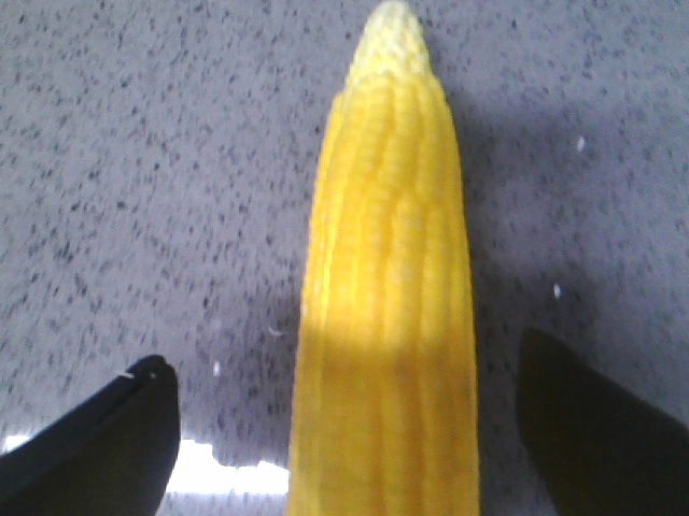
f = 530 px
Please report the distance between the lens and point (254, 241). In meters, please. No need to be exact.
Around 0.18 meters.
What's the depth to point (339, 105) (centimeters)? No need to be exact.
Around 16 centimeters.
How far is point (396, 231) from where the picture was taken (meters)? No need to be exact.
Around 0.13 meters.
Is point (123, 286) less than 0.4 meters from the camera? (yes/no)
Yes.
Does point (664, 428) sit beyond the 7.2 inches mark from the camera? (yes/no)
No.
